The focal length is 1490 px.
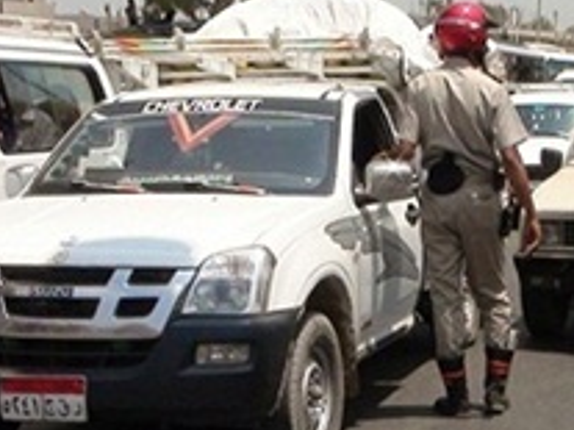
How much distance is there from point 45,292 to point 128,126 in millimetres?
1730

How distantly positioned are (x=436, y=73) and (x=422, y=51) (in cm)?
622

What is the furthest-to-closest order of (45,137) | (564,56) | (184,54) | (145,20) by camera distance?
(564,56) > (145,20) > (184,54) > (45,137)

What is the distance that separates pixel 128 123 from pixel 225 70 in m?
4.52

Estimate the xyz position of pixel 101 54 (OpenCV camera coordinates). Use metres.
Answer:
(-1.44, -1.25, 12.01)

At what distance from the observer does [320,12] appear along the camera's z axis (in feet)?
49.0

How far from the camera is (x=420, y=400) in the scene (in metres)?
8.08

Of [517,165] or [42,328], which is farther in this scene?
[517,165]

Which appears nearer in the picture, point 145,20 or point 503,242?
point 503,242

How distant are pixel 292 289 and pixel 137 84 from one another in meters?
6.14

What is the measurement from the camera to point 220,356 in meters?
5.95

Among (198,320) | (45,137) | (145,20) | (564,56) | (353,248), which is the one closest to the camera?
(198,320)

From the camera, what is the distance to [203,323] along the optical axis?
5.97m

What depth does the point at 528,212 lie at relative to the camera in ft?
24.4

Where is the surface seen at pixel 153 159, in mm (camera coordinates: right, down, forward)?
(-642, -268, 7412)

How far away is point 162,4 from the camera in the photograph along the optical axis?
35.3 meters

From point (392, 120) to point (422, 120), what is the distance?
956 mm

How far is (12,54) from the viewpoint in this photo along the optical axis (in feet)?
29.4

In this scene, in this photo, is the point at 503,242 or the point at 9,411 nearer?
the point at 9,411

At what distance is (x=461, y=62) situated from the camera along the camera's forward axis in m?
7.52

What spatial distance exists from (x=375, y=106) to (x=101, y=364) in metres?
2.62

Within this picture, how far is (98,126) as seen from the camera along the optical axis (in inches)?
306

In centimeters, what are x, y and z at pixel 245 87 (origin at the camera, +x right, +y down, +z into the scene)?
(-21, -66, 790)
